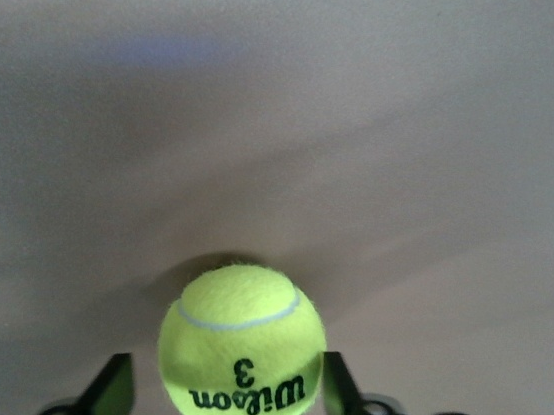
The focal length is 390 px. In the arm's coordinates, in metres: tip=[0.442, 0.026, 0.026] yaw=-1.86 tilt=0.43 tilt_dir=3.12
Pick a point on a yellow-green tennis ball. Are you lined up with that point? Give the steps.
Yellow-green tennis ball: at (243, 343)
Spot straight below the gripper: (227, 365)
Error right in the picture ≈ 0.004 m
Error up in the picture ≈ 0.035 m
Picture right, in the arm's axes = (cos(yaw), sin(yaw)) = (cos(-1.86), sin(-1.86)) = (-0.285, -0.958)
Picture up, in the arm's axes = (-sin(yaw), cos(yaw)) = (0.958, -0.285)
Move = error right × picture right + error up × picture up = 0.004 × (-0.285, -0.958) + 0.035 × (0.958, -0.285) = (0.032, -0.014) m
Target = tip + move = (0.442, 0.026) + (0.032, -0.014) = (0.474, 0.012) m
Length of the move = √(0.032² + (-0.014)²) = 0.035 m
Lined up (within 0.02 m)? 0.035 ≥ 0.02, so no
